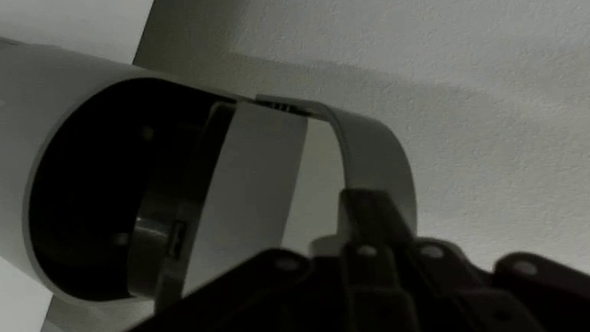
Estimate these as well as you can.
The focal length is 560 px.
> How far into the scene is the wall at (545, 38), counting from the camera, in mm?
602 millimetres
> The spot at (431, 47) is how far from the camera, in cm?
66.8 centimetres
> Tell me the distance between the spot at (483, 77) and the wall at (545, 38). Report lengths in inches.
2.8 inches
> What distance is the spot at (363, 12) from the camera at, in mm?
724 millimetres
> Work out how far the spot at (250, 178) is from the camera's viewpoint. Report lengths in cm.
20.1 centimetres
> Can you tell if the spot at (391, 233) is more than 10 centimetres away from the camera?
yes
